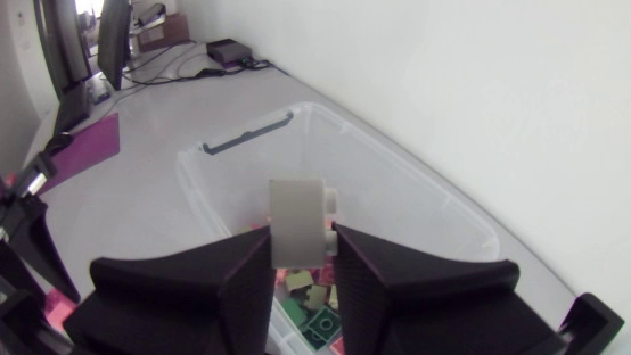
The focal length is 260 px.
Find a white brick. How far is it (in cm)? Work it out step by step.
Pixel: (300, 221)
Opposite edges: (302, 179), (302, 269)
Size in pixels = 269 - 179 = 90 px
Physical size ≈ 3.7 cm
Distance from the camera = focal length * physical size / size in pixels = 260 * 3.7 / 90 = 10.7 cm
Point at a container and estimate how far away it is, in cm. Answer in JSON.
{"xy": [411, 192], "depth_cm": 24.4}
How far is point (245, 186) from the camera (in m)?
0.332
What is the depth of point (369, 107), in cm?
60.9
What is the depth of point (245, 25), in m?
0.952
